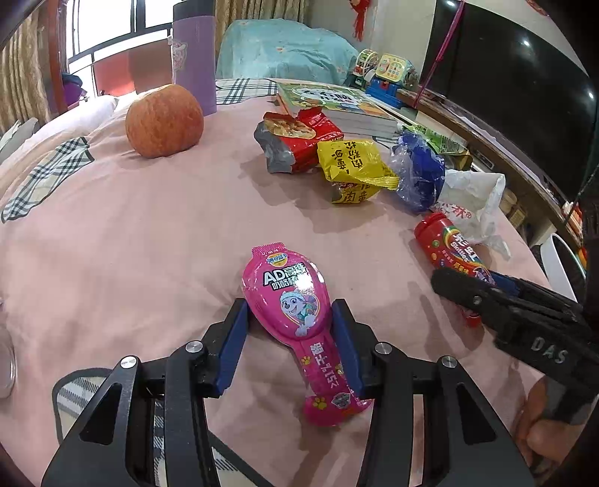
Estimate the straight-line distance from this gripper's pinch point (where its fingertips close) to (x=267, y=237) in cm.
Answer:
4.9

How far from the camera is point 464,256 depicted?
0.412 ft

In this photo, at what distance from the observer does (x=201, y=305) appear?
0.119 metres

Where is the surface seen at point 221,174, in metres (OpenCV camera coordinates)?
(-0.059, -0.064, 0.193)

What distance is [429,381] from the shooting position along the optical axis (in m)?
0.060

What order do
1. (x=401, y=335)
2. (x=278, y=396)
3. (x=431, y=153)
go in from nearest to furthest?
(x=278, y=396)
(x=401, y=335)
(x=431, y=153)

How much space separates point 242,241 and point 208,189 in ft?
0.210

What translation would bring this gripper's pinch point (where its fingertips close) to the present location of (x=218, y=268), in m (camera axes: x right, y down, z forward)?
(-0.042, -0.022, 0.004)

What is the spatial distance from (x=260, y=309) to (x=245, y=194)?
0.335 ft

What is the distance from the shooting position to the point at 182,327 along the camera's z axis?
0.359 ft

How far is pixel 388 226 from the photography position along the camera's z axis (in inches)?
6.77

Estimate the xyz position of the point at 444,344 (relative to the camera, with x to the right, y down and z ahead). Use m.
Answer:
(0.098, 0.061, 0.112)

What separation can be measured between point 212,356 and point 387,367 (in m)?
0.062

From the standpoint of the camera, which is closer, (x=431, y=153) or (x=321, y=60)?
(x=431, y=153)

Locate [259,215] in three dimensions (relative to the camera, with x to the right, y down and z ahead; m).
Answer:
(-0.021, -0.022, 0.165)

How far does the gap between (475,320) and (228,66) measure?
2133 mm

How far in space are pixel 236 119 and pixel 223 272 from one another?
24.4 centimetres

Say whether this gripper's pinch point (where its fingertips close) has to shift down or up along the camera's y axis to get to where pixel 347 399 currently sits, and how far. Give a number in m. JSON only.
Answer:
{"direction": "down", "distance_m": 0.035}

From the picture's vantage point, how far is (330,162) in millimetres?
161

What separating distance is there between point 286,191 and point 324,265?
75mm

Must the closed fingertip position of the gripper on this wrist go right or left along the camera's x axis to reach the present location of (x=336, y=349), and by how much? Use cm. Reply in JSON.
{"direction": "right", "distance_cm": 2.3}

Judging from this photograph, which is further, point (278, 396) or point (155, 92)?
point (155, 92)

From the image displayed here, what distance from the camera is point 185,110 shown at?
0.641ft

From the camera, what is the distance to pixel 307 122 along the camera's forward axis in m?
0.199

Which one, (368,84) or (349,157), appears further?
(368,84)

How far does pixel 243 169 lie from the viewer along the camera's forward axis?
0.201 metres

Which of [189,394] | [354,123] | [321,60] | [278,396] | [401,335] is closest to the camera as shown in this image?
[189,394]
